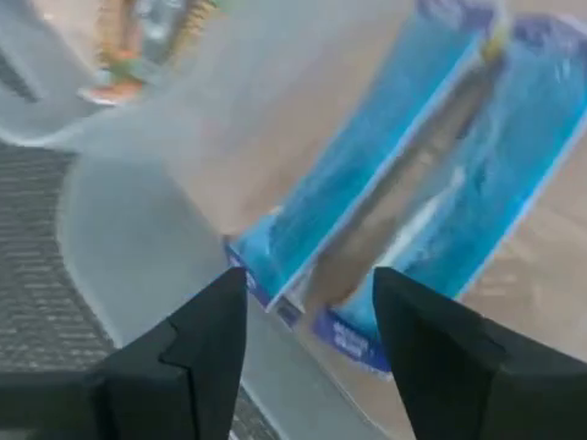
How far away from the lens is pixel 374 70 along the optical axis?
16.6 cm

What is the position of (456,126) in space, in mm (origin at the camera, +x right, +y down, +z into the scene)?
(62, -35, 151)

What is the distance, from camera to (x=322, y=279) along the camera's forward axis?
6.35 inches

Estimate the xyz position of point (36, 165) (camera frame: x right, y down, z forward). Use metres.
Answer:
(-0.139, -0.029, 0.205)

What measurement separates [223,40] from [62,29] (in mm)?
105

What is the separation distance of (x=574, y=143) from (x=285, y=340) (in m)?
0.132

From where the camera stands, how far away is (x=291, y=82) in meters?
0.176

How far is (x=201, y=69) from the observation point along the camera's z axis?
17.6 cm

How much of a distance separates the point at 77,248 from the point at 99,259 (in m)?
0.015

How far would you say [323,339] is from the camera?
6.14 inches

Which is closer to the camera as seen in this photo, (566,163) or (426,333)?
(426,333)

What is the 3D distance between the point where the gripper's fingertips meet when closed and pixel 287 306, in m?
0.054

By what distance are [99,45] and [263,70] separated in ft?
0.247

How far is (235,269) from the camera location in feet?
0.324

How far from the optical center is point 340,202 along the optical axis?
131 millimetres

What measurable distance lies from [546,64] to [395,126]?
0.053m

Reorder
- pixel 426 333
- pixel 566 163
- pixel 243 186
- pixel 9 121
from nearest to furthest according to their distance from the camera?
pixel 426 333, pixel 9 121, pixel 566 163, pixel 243 186

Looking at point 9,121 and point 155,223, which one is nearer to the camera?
point 9,121

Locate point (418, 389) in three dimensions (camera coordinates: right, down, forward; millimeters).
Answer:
(25, 34, 80)

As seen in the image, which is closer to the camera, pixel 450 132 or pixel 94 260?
pixel 450 132

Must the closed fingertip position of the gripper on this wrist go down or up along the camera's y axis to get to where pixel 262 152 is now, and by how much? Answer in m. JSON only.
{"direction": "up", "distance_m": 0.048}

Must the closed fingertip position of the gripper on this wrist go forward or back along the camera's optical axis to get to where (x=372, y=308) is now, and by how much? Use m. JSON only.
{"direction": "forward", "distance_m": 0.023}

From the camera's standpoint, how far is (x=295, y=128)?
0.173 m

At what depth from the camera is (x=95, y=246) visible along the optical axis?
0.190m

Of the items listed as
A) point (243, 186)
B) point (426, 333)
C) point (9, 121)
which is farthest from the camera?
point (243, 186)

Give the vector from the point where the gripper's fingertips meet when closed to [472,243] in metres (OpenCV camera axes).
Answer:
(0.051, -0.010, 0.019)
